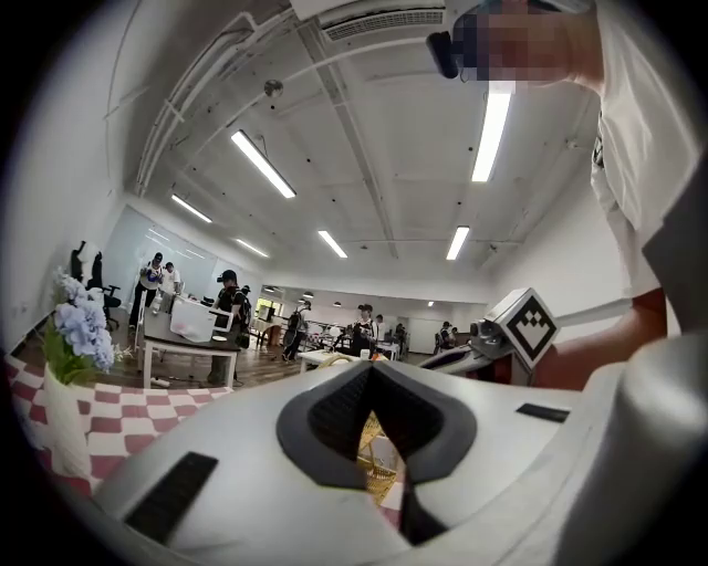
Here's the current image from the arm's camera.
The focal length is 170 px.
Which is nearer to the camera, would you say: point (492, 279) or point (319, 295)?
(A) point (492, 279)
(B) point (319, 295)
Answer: (A) point (492, 279)
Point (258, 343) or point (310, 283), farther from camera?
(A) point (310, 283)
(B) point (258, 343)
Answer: (A) point (310, 283)
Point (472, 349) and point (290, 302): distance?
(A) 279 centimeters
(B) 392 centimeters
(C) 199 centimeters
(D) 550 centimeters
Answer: (D) 550 centimeters
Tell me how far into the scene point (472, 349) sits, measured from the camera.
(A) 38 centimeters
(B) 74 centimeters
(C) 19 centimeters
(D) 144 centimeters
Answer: (C) 19 centimeters
